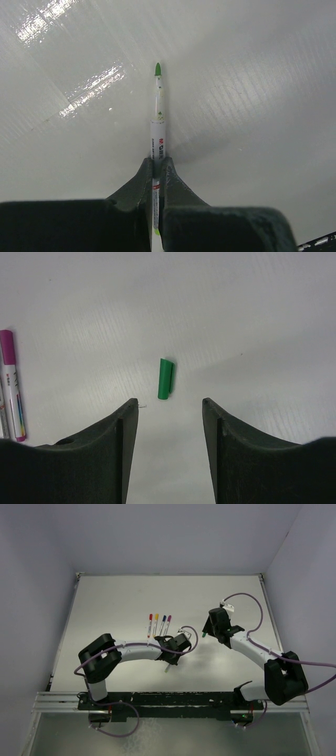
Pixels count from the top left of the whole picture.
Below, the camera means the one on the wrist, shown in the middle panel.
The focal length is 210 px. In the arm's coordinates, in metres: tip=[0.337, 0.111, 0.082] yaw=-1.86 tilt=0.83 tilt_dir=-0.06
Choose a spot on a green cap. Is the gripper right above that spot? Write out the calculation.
Green cap: at (165, 379)
Spot straight below the gripper: (186, 390)
Gap right in the image ≈ -0.020 m
Gap up in the image ≈ 0.013 m
Image right, in the arm's axes = (cos(yaw), sin(yaw)) = (cos(-1.86), sin(-1.86)) = (-0.285, -0.958)
Image up, in the arm's axes = (-sin(yaw), cos(yaw)) = (0.958, -0.285)
Move = gap right × image right + gap up × image up = -0.020 × (-0.285, -0.958) + 0.013 × (0.958, -0.285) = (0.018, 0.015) m
New position = tip + move = (0.337, 0.111) + (0.018, 0.015) = (0.355, 0.126) m
Distance to move = √(0.018² + 0.015²) = 0.023 m
Lined up (within 0.02 m)? 0.023 ≥ 0.02, so no
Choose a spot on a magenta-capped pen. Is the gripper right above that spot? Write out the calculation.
Magenta-capped pen: at (11, 383)
Spot straight below the gripper: (186, 390)
Gap right in the image ≈ -0.216 m
Gap up in the image ≈ 0.005 m
Image right, in the arm's axes = (cos(yaw), sin(yaw)) = (cos(-1.86), sin(-1.86)) = (-0.285, -0.958)
Image up, in the arm's axes = (-sin(yaw), cos(yaw)) = (0.958, -0.285)
Move = gap right × image right + gap up × image up = -0.216 × (-0.285, -0.958) + 0.005 × (0.958, -0.285) = (0.066, 0.206) m
New position = tip + move = (0.337, 0.111) + (0.066, 0.206) = (0.403, 0.317) m
Distance to move = √(0.066² + 0.206²) = 0.216 m
Lined up (within 0.02 m)? 0.216 ≥ 0.02, so no
